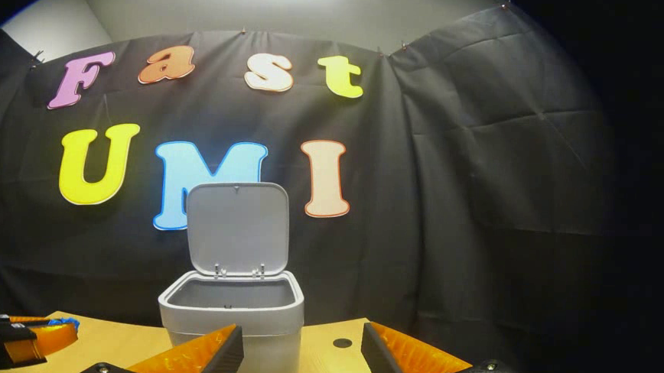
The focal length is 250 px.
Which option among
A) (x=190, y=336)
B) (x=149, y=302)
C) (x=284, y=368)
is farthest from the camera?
(x=149, y=302)

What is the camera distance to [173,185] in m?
0.613

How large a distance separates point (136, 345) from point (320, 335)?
57.1cm

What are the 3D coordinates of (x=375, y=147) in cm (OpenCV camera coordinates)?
(17.3, -17.4, 93.3)

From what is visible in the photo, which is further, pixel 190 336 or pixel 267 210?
pixel 267 210

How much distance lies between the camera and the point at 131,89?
1.934 feet

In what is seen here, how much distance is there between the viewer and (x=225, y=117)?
734 millimetres

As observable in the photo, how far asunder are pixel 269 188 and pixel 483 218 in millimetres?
716

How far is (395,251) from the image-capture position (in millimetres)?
858

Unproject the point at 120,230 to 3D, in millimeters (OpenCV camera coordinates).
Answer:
(-627, 118, 509)

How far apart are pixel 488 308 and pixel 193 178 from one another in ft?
3.637

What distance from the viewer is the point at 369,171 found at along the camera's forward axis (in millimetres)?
903

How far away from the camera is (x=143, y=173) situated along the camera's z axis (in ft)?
1.900

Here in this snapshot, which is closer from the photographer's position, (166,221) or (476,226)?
(166,221)

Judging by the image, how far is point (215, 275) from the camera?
397mm

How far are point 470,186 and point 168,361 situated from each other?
0.932 m

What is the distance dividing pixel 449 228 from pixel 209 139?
906 mm

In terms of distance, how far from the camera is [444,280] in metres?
0.787

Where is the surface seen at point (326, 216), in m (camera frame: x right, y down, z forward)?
(-0.018, 0.114, 0.802)

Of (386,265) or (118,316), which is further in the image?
(386,265)

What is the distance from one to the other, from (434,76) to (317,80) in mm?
522

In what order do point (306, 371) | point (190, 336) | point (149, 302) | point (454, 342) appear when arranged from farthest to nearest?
point (454, 342)
point (149, 302)
point (306, 371)
point (190, 336)

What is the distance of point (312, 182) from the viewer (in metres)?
0.804
